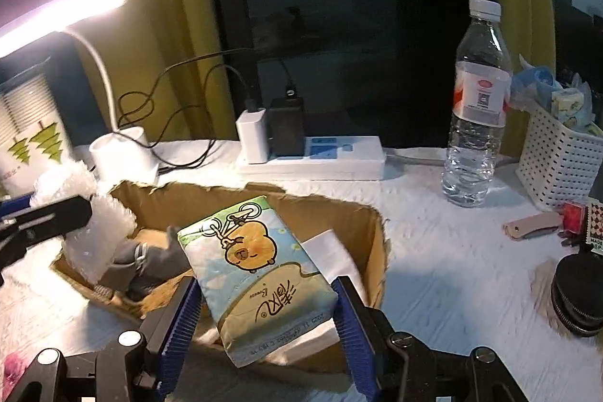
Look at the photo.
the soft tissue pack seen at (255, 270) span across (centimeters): 4
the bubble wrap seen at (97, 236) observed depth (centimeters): 16
